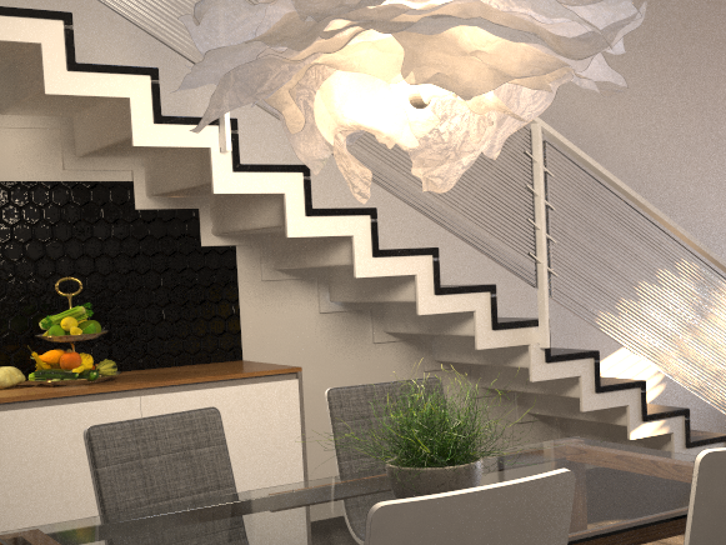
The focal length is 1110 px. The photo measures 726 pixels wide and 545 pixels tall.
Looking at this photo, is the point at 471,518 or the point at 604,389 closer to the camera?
the point at 471,518

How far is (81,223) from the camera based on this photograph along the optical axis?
4.82 meters

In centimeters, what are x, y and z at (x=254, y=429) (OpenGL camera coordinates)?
(-45, -64, -454)

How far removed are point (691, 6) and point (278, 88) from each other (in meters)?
4.62

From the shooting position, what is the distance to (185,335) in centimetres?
503

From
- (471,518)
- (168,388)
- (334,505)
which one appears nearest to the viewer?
(471,518)

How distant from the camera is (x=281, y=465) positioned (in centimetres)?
460

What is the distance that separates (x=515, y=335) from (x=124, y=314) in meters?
1.72

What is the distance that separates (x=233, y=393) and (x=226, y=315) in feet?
2.32

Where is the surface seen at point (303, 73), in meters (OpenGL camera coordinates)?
(-0.13, 0.43, -2.43)

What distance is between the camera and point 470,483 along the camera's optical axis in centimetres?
257

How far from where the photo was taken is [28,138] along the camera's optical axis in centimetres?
473

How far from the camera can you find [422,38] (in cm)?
233

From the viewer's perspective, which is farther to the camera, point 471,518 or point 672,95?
point 672,95

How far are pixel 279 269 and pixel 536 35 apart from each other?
10.5ft

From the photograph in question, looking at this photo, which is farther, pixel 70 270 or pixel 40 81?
pixel 70 270

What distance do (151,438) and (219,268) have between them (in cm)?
215

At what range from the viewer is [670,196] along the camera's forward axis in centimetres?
661

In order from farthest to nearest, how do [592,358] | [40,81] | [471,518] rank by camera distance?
[592,358], [40,81], [471,518]

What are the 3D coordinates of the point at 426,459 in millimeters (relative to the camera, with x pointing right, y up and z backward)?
(149, -439, -2574)

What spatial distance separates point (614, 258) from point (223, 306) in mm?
1824

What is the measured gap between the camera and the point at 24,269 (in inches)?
185

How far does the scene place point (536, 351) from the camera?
493cm
